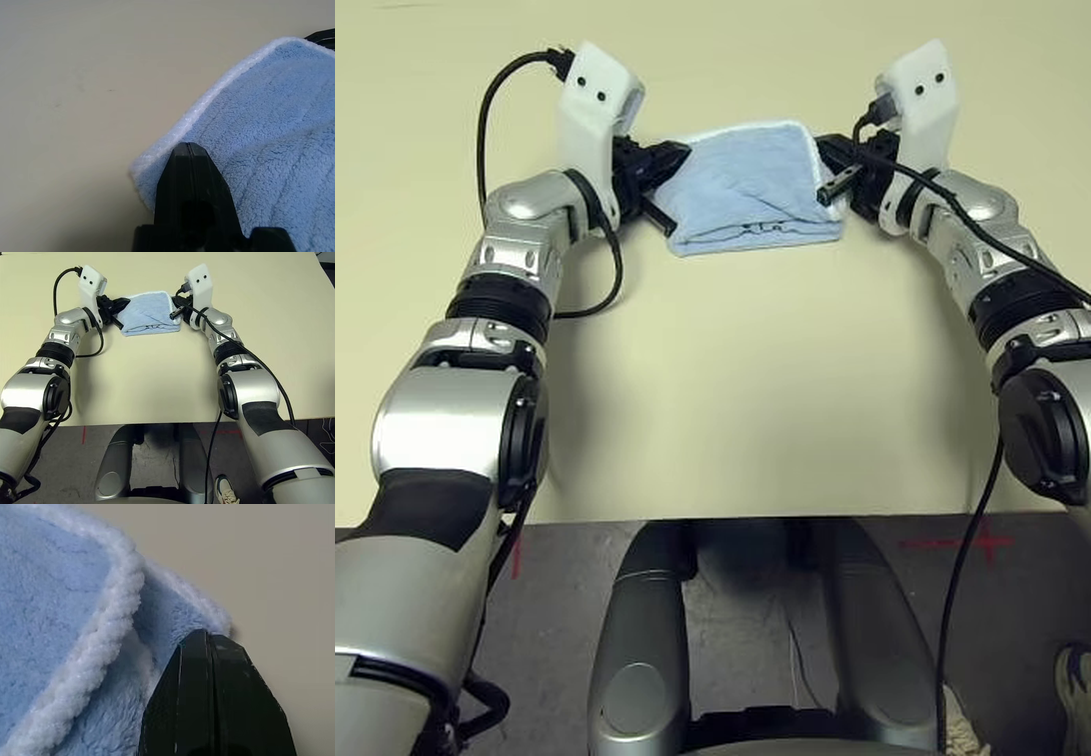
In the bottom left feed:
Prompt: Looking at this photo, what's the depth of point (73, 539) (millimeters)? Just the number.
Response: 127

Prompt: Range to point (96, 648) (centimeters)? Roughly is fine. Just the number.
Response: 10

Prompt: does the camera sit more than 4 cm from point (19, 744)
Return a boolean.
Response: True

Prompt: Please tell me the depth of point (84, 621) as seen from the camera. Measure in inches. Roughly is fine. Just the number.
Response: 4

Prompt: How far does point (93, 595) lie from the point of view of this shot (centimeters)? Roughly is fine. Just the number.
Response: 11

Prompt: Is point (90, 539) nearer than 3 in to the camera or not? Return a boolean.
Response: False

